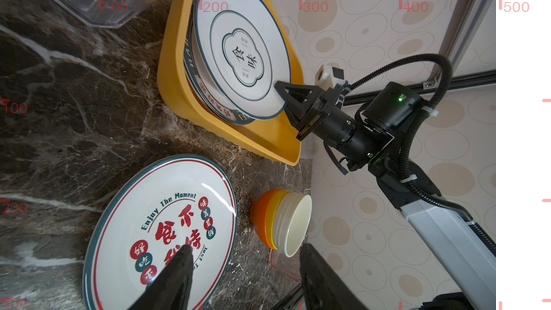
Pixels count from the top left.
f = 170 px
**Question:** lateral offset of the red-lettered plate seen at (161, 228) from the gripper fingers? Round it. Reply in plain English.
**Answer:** 10 cm left or so.

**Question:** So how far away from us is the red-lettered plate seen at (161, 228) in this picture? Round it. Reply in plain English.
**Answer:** I'd estimate 21 cm.

